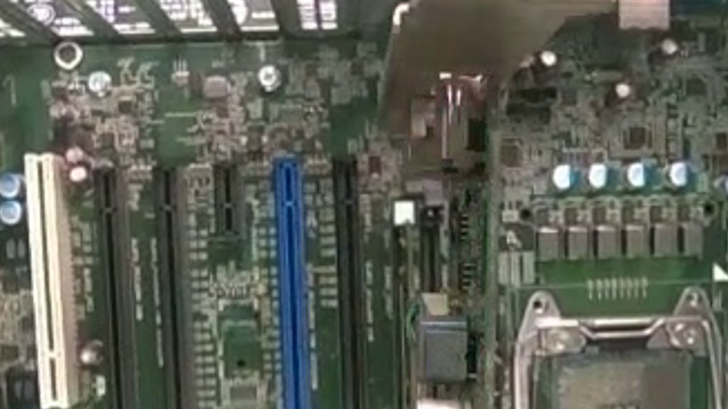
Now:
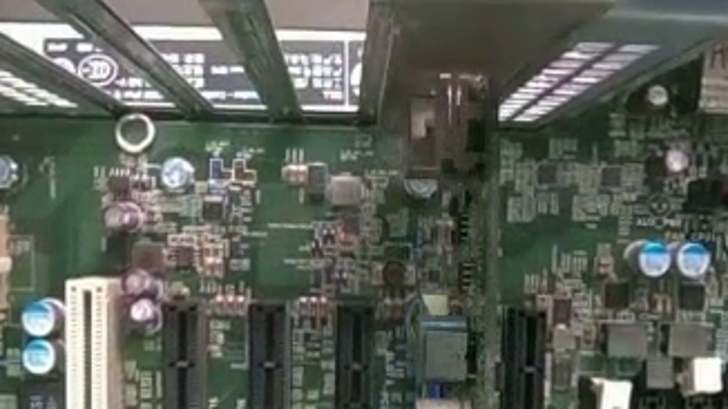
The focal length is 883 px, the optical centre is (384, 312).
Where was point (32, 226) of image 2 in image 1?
[0, 123]
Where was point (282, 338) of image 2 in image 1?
[177, 190]
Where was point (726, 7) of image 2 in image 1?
out of view
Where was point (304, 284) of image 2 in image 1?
[192, 155]
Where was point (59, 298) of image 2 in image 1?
[21, 171]
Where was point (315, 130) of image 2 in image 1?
[193, 47]
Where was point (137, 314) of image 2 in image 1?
[75, 176]
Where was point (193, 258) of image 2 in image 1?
[113, 140]
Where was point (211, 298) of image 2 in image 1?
[127, 168]
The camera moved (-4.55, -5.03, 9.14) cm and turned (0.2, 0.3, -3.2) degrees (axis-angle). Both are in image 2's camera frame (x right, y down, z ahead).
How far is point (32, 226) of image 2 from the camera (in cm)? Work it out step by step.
Match in image 1: (0, 123)
Lens distortion: small
With the camera's turn undone = (0, 123) rotated by (-0.2, -0.3, 3.2) degrees = (6, 105)
Parallax in y = 105 − 226 = -121 px
Pixels from centre = 105 − 312 = -207 px
Depth = (focal length × move down − pixels from centre × move ahead) ÷ parallax = (883 × (-5.03) − (-207) × 9.14) ÷ (-121) = (-4441.49 − (-1891.98)) ÷ (-121) = -2549.51 ÷ (-121) = 21.1 cm
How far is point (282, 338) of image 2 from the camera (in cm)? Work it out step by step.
Match in image 1: (177, 190)
Lens distortion: small
With the camera's turn undone = (177, 190) rotated by (-0.2, -0.3, 3.2) degrees = (179, 181)
Parallax in y = 181 − 338 = -157 px
Pixels from centre = 181 − 312 = -131 px
Depth = (focal length × move down − pixels from centre × move ahead) ÷ parallax = (883 × (-5.03) − (-131) × 9.14) ÷ (-157) = (-4441.49 − (-1197.34)) ÷ (-157) = -3244.15 ÷ (-157) = 20.7 cm
